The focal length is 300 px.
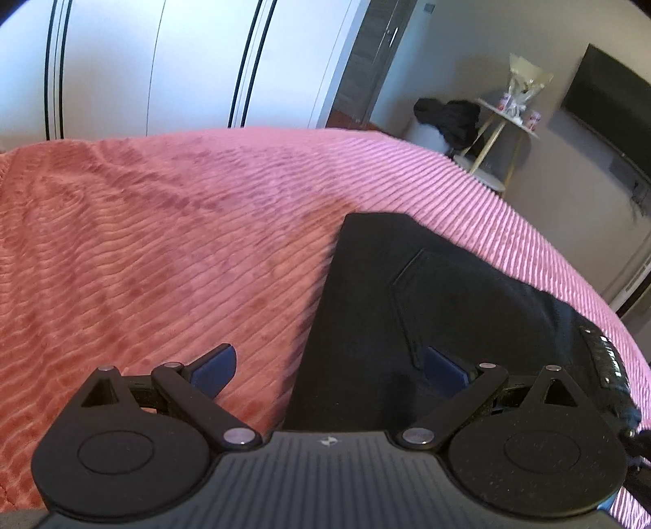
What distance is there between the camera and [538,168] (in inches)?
61.68

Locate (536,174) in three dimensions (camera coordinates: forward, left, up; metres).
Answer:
(1.590, -1.397, 0.647)

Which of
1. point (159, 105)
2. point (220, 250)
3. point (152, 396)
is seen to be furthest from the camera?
point (159, 105)

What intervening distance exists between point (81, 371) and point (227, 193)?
0.795 ft

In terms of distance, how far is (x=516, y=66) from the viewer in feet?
4.00

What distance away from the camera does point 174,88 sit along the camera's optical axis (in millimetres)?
890

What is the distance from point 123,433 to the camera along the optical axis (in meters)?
0.05

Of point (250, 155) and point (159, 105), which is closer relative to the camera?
point (250, 155)

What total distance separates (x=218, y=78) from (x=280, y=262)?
1112 mm

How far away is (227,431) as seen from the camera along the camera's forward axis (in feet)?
0.20

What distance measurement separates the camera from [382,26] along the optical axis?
205.7 cm

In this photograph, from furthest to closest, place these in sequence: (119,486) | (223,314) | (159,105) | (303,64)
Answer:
(303,64)
(159,105)
(223,314)
(119,486)

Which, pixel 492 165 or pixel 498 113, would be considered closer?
pixel 498 113

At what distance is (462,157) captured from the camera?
1.74 m

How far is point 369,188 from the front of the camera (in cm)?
44.6

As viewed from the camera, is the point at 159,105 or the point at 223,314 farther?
the point at 159,105

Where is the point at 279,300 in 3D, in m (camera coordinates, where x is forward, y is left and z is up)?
(0.245, 0.040, -0.024)

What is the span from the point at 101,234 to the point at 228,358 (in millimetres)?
206

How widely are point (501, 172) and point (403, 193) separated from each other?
1.75 meters

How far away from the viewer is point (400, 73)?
2.14m

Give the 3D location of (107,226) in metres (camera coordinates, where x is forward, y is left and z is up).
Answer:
(0.229, 0.211, 0.042)

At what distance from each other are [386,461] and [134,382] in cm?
8.3

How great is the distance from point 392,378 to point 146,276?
204mm
